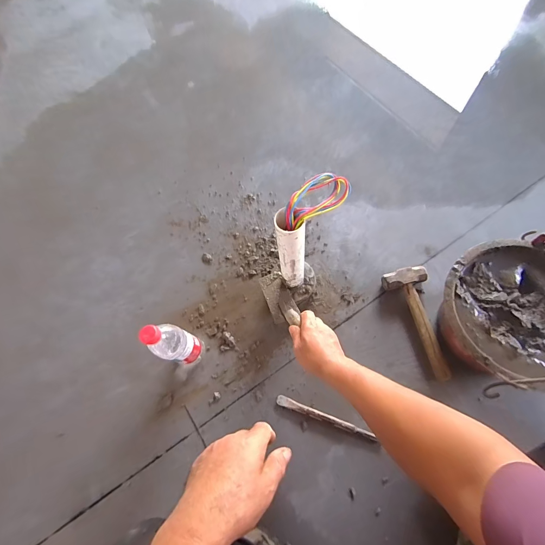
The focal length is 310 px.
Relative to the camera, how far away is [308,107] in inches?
39.87

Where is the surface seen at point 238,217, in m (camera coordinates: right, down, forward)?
(-0.093, -0.153, 0.856)

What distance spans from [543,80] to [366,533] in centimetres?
122.8

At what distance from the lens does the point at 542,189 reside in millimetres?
807

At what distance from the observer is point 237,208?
0.868 m

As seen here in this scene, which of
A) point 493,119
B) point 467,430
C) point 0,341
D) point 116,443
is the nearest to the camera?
point 467,430

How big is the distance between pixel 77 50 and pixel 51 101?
283 mm

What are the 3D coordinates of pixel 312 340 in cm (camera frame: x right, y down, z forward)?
(7.0, 11.7, 53.2)

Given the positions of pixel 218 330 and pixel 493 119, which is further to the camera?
pixel 493 119

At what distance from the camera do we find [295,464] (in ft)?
2.054

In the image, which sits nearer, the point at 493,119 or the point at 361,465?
the point at 361,465

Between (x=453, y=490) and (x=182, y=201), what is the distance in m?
0.853

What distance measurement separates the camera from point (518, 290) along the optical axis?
1.947 feet

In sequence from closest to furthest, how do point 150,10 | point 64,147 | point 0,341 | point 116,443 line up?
point 116,443 < point 0,341 < point 64,147 < point 150,10

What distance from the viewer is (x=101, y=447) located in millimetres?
659

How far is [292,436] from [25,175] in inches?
42.26

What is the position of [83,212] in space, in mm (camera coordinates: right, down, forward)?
(-534, -171, 881)

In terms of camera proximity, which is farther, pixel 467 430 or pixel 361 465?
pixel 361 465

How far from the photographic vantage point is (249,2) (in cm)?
124.3

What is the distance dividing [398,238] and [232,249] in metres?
0.435

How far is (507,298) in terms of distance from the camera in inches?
22.89

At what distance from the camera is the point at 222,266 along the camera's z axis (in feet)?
2.634

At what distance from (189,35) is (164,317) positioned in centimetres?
110.3
